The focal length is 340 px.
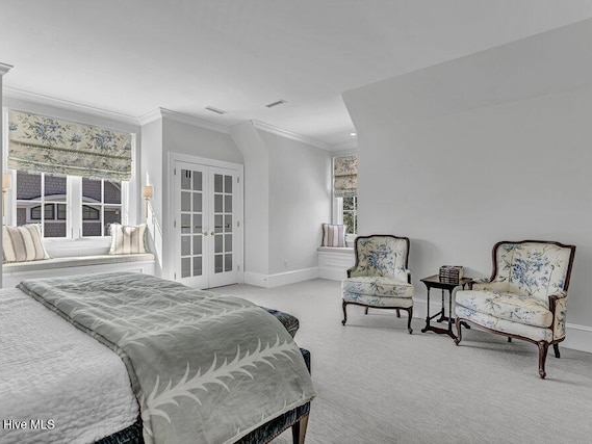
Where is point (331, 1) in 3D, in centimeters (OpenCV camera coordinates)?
(25, -157, 240)

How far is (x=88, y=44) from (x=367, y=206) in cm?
350

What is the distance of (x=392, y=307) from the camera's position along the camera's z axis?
139 inches

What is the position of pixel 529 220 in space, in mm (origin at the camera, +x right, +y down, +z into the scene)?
(2338, -11, 3406)

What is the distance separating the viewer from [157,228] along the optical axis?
491 centimetres

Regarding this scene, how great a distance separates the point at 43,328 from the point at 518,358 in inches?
131

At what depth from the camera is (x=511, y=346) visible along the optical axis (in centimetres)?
310

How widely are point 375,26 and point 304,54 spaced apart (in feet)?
2.38

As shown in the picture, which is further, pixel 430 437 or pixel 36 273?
pixel 36 273

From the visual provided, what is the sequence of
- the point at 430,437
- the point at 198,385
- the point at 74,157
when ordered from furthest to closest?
the point at 74,157
the point at 430,437
the point at 198,385

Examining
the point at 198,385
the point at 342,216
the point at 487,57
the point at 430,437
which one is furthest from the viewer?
the point at 342,216

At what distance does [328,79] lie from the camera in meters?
3.74

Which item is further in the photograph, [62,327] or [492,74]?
[492,74]

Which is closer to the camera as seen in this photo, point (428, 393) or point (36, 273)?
point (428, 393)

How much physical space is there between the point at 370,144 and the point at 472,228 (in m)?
1.65

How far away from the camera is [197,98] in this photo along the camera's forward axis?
171 inches

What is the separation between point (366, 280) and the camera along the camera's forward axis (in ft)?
12.1

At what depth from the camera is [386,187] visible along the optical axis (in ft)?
14.5

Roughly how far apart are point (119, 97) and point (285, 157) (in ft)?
8.99

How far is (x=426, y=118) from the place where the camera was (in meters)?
4.07

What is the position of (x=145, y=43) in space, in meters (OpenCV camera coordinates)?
(-1.32, -1.56, 2.93)

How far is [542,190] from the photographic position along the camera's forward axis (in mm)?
3334

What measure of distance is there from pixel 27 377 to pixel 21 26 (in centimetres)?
302
